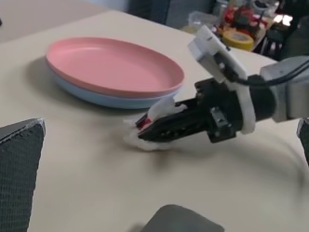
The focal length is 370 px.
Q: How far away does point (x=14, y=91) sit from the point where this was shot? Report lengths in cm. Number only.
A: 43.9
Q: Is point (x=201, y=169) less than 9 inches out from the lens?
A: no
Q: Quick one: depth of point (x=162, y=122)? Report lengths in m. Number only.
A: 0.371
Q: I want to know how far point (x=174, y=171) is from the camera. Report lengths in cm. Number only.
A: 37.1
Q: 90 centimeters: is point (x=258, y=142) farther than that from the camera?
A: no
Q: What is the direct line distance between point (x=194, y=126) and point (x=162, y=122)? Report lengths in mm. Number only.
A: 32
